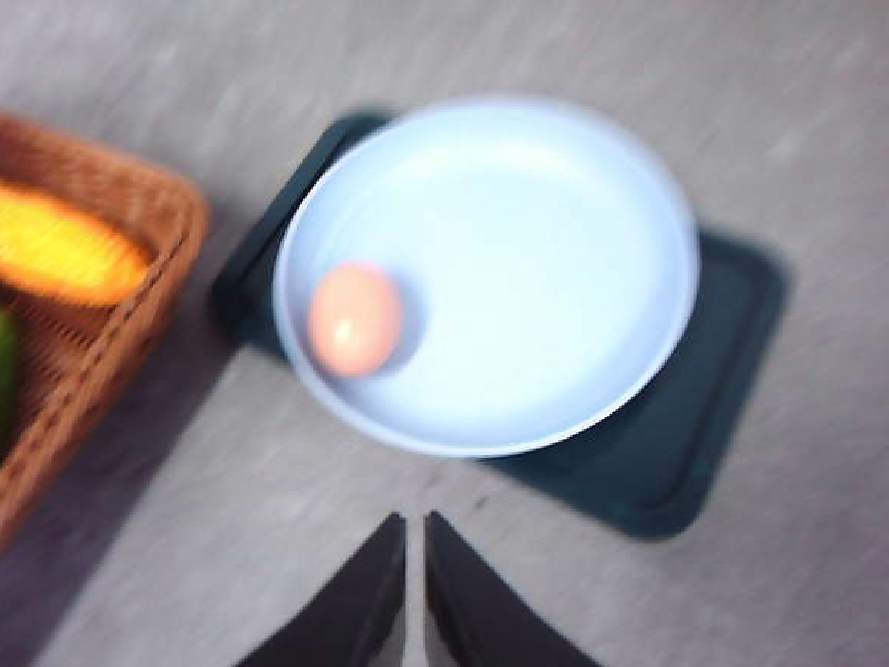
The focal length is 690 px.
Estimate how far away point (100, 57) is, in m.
0.470
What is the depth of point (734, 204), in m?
0.375
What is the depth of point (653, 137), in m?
0.400
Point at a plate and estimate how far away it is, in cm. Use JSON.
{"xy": [529, 229], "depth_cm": 36.4}
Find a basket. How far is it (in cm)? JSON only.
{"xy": [169, 223], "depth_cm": 33.6}
